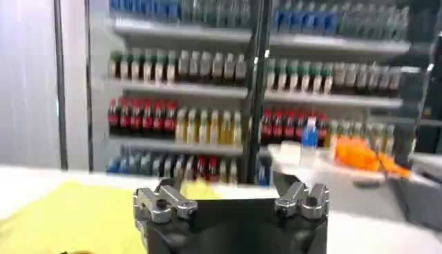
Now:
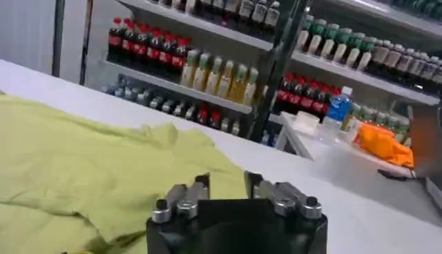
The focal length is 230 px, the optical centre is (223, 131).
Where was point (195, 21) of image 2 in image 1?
[178, 87]
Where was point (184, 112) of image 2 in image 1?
[184, 165]
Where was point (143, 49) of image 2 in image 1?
[139, 120]
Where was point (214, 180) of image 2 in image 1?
hidden
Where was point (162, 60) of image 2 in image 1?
[156, 126]
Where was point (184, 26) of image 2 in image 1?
[169, 93]
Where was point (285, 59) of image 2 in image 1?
[260, 100]
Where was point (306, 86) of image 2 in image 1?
[285, 117]
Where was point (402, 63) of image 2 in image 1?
[360, 78]
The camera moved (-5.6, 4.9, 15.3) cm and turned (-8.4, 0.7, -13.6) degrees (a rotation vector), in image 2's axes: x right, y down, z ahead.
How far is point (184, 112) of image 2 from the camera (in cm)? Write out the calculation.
In image 1: (184, 165)
Lens distortion: small
With the camera's turn undone = (184, 165) rotated by (8.4, -0.7, 13.6) degrees = (179, 121)
Disparity in y = 121 - 112 = 9 px, too small to triangulate
Depth ≈ 134.9 cm
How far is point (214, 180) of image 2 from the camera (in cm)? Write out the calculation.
In image 1: hidden, so can't triangulate
Depth ≈ 36.6 cm
